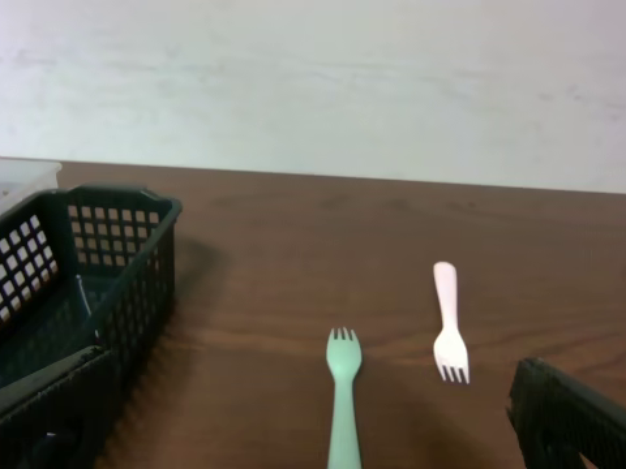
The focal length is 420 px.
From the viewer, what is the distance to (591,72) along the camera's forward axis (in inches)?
20.75

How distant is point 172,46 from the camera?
53.0 cm

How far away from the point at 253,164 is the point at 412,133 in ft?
0.742

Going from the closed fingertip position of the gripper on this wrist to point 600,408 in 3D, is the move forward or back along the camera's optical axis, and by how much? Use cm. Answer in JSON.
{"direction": "back", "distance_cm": 2.4}

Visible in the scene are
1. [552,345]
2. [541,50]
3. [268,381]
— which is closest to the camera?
[268,381]

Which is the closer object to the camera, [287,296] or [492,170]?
[287,296]

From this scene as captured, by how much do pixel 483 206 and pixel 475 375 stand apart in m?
0.298

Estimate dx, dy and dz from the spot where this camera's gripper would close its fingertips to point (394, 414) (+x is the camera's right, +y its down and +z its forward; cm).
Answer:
(5.5, 8.6, 18.6)

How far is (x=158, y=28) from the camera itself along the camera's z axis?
0.519 metres

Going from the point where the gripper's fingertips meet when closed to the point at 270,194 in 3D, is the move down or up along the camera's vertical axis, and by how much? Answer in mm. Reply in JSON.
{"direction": "up", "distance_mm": 87}

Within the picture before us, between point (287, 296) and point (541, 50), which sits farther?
point (541, 50)

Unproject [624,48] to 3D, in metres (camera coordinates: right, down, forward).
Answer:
(0.380, -0.227, 0.513)

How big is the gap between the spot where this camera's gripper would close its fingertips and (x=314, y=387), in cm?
21.5

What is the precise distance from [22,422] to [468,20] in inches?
22.46

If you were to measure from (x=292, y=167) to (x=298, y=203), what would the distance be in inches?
3.45

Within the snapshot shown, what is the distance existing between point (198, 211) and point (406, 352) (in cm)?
30.1

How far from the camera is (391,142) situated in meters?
0.583

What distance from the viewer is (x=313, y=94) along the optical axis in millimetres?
550

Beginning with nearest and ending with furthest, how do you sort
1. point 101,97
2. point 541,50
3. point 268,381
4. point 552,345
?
point 268,381 < point 552,345 < point 541,50 < point 101,97

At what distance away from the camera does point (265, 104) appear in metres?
0.560

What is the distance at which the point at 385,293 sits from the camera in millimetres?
390

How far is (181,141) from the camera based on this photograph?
0.595 m

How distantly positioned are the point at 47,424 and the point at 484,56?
0.577 m

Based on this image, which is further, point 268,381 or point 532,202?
point 532,202

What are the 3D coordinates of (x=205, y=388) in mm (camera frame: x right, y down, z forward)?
(-75, 107, 292)

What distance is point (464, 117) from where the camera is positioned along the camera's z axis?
1.842 ft

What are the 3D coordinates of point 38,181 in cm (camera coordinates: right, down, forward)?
(-22.9, -4.4, 34.9)
